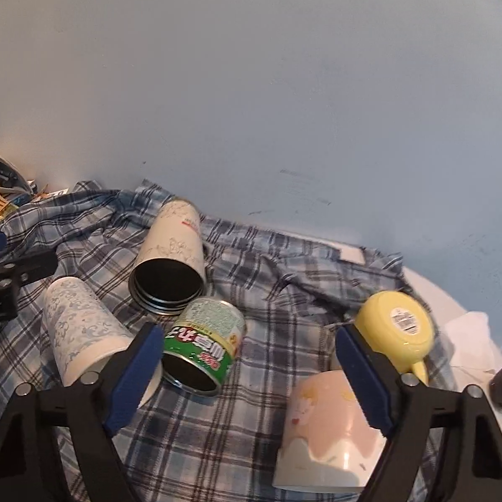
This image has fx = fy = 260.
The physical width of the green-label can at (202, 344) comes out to 5.7 cm.
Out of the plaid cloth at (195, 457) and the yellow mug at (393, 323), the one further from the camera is the yellow mug.
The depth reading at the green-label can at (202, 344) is 18.9 cm.
